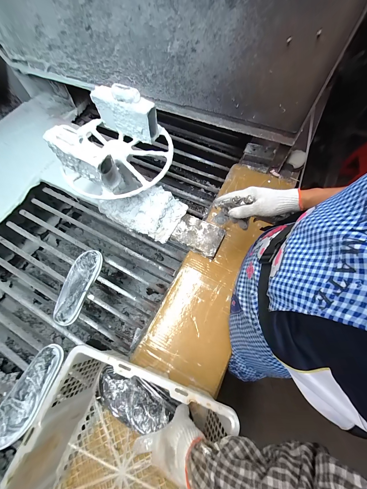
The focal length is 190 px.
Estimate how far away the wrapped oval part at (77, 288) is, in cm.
62.8
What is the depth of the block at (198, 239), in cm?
64.8
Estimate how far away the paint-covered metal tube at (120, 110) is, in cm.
45.5
